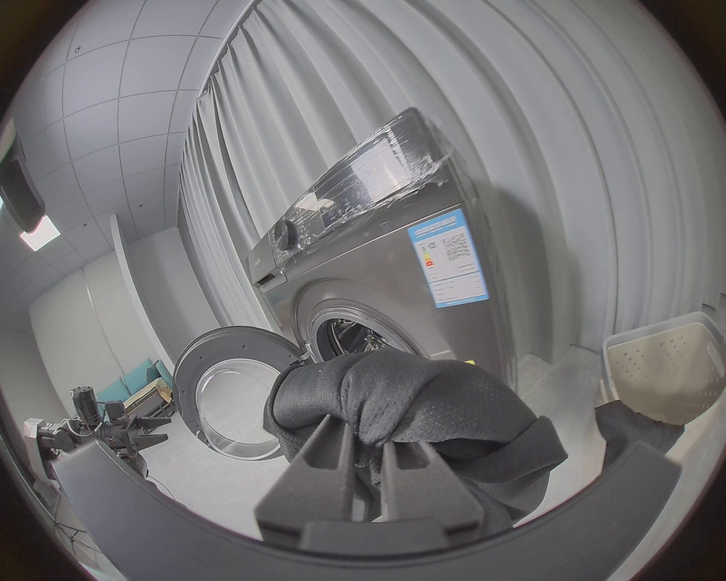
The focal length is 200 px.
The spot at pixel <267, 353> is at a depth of 486 mm.
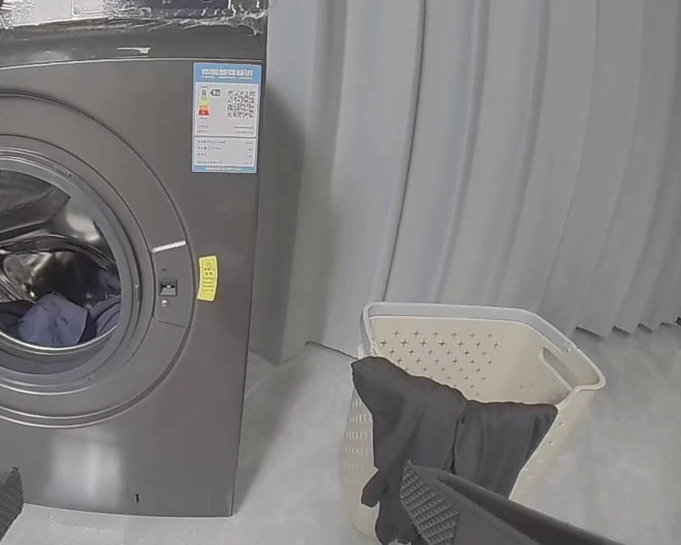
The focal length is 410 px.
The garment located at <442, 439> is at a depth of 516 mm.
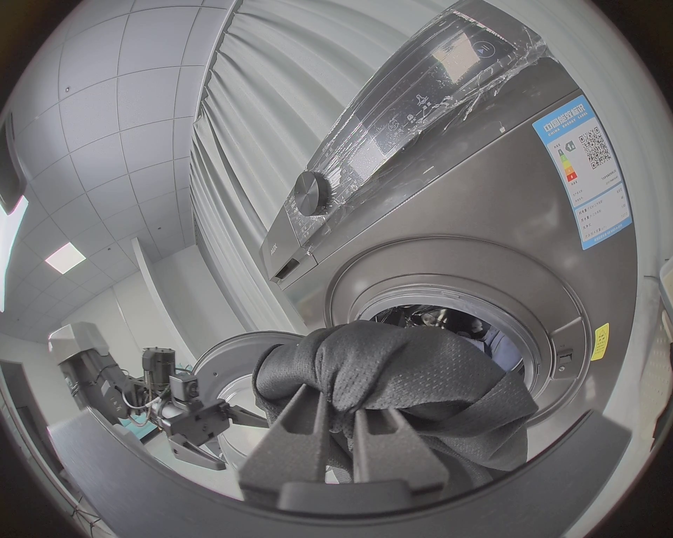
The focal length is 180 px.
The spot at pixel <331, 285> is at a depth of 315 mm.
